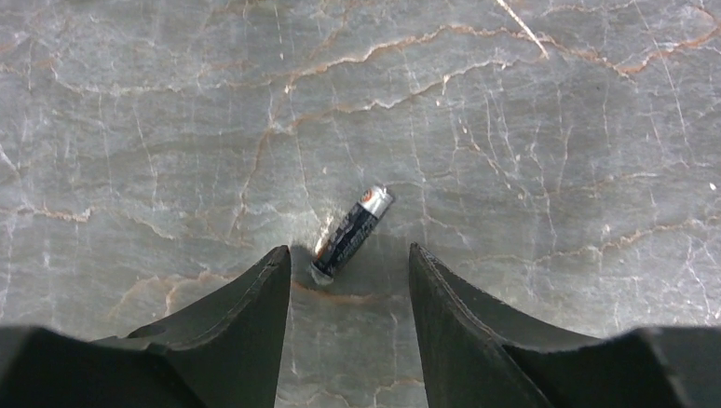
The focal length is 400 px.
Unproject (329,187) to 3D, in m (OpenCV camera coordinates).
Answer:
(-0.012, -0.006, 0.159)

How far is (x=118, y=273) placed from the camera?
0.539 feet

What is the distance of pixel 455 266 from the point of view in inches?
6.01

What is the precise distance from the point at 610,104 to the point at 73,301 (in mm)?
229

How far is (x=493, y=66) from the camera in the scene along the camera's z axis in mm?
157

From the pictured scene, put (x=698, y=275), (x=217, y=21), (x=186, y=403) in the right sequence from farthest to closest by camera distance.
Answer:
(x=217, y=21), (x=698, y=275), (x=186, y=403)

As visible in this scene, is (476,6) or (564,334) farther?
(476,6)

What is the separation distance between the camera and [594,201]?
0.150m

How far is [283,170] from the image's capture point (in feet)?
0.529

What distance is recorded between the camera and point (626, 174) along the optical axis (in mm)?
150

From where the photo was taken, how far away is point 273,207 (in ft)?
0.526

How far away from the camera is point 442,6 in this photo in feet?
0.527

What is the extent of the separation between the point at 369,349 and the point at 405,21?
13.0 centimetres

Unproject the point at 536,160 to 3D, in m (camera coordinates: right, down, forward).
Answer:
(0.066, -0.016, 0.153)

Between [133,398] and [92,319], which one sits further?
[92,319]

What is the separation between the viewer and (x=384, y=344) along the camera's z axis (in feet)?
0.501

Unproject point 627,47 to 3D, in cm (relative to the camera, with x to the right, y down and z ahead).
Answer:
(10.1, -5.9, 15.3)

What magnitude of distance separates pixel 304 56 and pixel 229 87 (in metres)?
0.033

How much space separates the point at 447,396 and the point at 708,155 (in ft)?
0.448

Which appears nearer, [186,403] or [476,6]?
[186,403]

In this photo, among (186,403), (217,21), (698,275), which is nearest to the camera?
(186,403)

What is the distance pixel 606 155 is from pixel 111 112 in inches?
7.91

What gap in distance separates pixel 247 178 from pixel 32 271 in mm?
103
